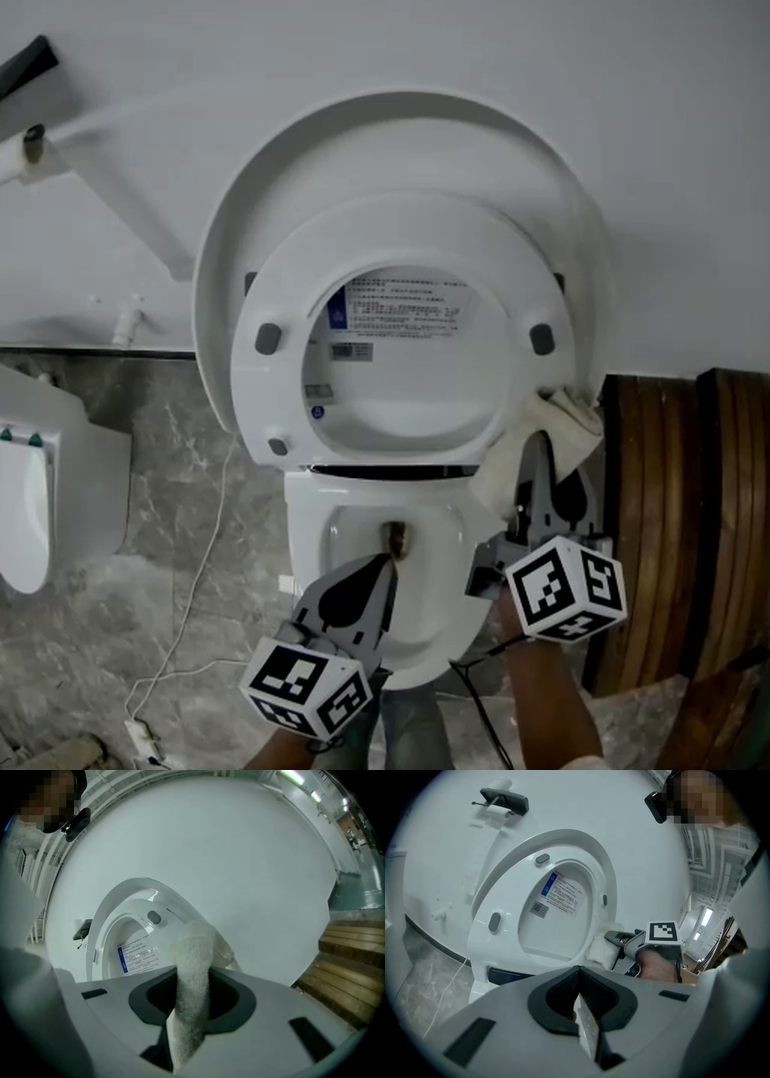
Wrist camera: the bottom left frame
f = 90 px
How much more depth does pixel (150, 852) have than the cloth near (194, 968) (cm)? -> 29.7cm
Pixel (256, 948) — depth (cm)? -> 27.0cm
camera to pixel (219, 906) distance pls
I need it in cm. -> 30.5cm
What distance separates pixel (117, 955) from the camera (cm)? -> 22.6cm
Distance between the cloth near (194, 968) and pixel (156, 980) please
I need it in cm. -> 3.8cm
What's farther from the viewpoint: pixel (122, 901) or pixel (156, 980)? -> pixel (122, 901)
